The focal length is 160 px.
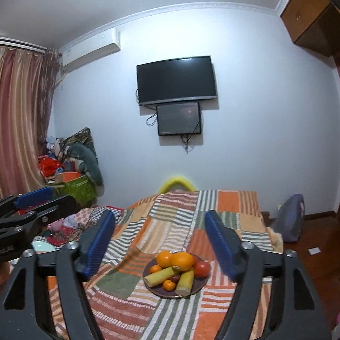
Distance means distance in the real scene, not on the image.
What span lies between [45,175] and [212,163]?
1.76 meters

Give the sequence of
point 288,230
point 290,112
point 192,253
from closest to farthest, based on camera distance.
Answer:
point 192,253, point 288,230, point 290,112

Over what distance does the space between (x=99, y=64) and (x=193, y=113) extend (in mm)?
1277

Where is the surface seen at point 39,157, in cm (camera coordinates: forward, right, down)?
(147.7, -157.5, -15.6)

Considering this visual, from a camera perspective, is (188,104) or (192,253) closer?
(192,253)

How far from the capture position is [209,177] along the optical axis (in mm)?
1509

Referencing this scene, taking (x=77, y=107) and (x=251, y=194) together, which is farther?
(x=77, y=107)

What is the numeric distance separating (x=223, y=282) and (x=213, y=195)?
0.52 meters

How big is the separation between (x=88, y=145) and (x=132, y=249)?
1491 mm

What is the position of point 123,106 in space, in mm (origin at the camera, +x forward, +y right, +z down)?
(1534, -471, -662)

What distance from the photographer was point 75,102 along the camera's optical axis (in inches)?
64.54

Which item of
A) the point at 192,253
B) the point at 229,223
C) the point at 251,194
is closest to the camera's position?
the point at 192,253

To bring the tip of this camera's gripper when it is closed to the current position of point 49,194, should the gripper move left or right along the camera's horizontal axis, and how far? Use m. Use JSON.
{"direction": "left", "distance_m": 0.143}

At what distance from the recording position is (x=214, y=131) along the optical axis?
1.41 meters

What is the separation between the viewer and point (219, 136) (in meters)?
1.41

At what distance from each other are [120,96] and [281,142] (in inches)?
66.51

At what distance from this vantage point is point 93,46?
4.270ft

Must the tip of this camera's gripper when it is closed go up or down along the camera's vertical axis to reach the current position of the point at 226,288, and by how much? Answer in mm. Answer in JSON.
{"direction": "down", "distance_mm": 272}

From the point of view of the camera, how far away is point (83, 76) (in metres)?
1.54

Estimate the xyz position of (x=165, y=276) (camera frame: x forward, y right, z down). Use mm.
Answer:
(371, -8, 289)

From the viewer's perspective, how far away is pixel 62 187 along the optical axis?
1.35 m

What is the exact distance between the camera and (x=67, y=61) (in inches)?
55.19

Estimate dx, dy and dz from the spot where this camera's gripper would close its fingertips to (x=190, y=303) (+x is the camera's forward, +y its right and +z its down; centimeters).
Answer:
(16.4, 6.4, 28.4)

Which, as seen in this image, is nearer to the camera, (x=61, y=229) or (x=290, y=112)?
(x=61, y=229)

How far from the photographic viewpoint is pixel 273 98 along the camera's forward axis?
47.39 inches

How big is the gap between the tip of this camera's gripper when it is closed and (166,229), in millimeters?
560

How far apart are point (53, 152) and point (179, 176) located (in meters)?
1.52
